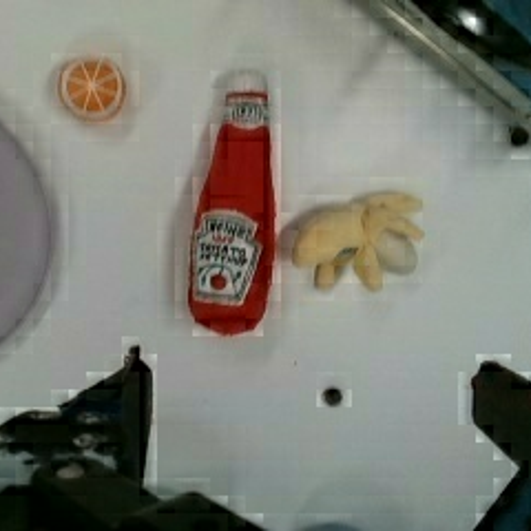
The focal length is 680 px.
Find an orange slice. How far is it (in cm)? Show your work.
Position in the image: (91, 91)
Endpoints: (58, 89), (125, 89)
Size in the image = 125 − 58 = 67 px
Real size ≈ 4.6 cm
Depth = focal length × real size / size in the image = 680 × 4.6 / 67 = 46.7 cm
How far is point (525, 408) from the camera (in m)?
0.150
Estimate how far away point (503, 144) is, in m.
0.522
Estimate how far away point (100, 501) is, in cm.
9.5
